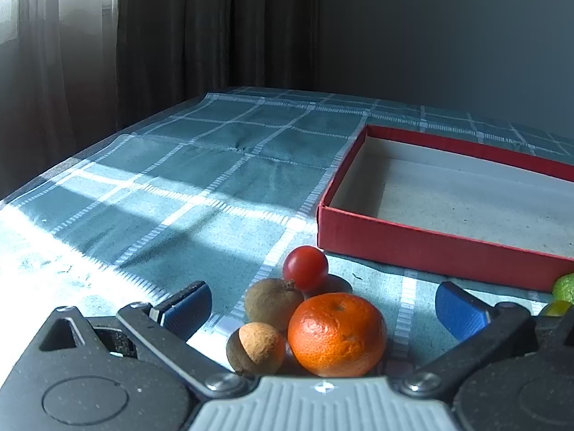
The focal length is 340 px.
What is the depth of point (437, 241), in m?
0.194
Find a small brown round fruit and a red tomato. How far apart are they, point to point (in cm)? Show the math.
Small brown round fruit: at (255, 349), depth ≈ 13.1 cm
Red tomato: at (305, 265), depth ≈ 18.8 cm
Gap across the image ≈ 3.2 cm
Depth gap = 18.8 - 13.1 = 5.7 cm
Distance = √(gap across the image² + depth gap²) = √(3.2² + 5.7²) = 6.5 cm
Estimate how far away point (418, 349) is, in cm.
15.9
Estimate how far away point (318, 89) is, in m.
1.343
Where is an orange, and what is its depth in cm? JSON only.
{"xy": [336, 333], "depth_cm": 13.2}
